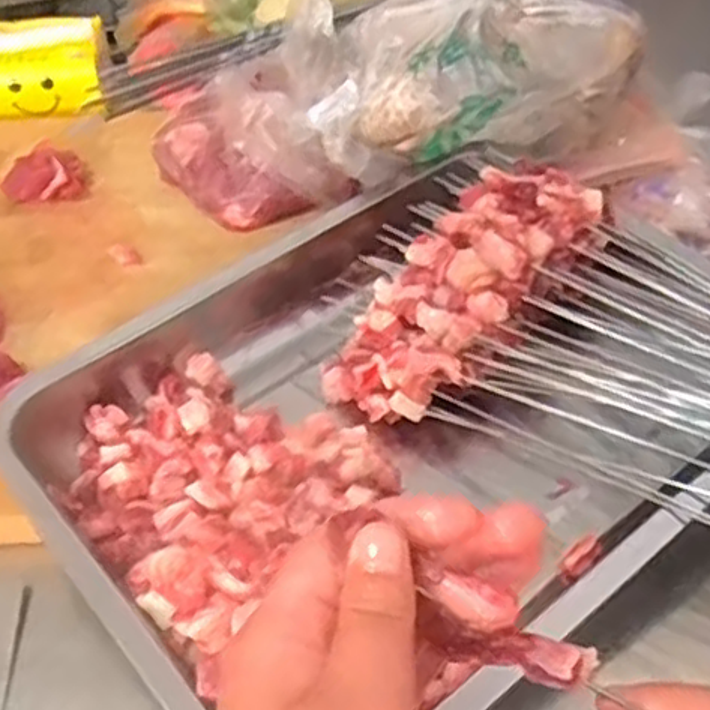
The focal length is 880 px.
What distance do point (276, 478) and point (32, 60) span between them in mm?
416

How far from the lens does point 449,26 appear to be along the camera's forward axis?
1.672 ft

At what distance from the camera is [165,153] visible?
584 mm

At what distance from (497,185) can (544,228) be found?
0.034 meters

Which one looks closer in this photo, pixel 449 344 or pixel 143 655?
pixel 143 655

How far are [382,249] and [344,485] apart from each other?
206 millimetres

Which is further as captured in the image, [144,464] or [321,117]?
[321,117]

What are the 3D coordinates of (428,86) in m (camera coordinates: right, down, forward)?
(0.040, -0.145, 0.488)

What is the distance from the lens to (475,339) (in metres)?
0.435

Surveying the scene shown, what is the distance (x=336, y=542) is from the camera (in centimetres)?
22.2

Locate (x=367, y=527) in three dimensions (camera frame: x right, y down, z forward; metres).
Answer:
(0.003, 0.044, 0.222)

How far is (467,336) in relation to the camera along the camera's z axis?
0.434 m

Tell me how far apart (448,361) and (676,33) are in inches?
23.45

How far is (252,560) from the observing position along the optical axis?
0.354m

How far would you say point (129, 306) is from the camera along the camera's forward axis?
518mm

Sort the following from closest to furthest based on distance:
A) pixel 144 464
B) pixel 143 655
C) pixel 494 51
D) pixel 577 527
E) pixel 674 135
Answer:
pixel 143 655, pixel 144 464, pixel 577 527, pixel 494 51, pixel 674 135

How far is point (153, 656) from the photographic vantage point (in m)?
0.334

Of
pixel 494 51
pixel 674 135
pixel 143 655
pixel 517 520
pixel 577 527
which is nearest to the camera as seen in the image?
pixel 517 520

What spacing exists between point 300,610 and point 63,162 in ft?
1.509

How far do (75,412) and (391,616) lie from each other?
28.1 cm

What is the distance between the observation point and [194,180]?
0.574 meters

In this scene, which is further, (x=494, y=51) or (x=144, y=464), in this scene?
(x=494, y=51)

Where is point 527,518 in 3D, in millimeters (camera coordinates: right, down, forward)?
(46, 44, 236)
